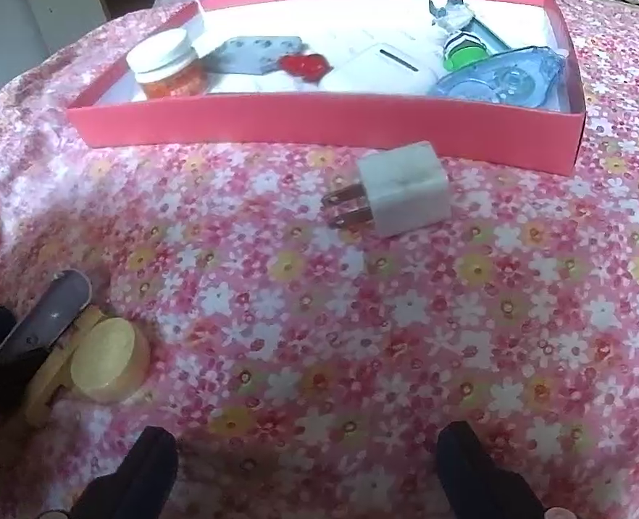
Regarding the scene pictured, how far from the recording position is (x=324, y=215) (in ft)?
0.573

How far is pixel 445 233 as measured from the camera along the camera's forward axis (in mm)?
159

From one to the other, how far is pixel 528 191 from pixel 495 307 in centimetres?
5.8

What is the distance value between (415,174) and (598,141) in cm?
11.3

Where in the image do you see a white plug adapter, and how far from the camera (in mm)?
[403, 187], 147 mm

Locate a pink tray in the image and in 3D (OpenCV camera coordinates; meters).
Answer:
[323, 122], at (0.002, -0.061, 0.193)

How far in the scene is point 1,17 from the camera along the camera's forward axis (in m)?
1.100

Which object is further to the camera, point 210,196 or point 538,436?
point 210,196

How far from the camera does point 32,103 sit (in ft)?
1.208

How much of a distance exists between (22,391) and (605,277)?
216 mm

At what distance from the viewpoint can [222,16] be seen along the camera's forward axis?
33.4 cm

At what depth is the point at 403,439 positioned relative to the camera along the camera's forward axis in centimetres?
11.6

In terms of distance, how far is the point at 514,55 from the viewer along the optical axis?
0.621 ft

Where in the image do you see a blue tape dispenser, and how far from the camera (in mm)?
(504, 79), 183 mm

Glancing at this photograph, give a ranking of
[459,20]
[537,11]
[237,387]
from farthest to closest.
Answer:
[537,11]
[459,20]
[237,387]

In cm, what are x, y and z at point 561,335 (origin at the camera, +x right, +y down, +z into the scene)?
(7.8, 2.2, 12.6)

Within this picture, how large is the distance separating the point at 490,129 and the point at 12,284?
0.239 metres

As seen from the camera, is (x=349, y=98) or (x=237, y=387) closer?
(x=237, y=387)

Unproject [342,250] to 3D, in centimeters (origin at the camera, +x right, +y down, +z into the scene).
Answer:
(0.8, -0.3, 16.2)

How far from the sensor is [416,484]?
4.19 inches
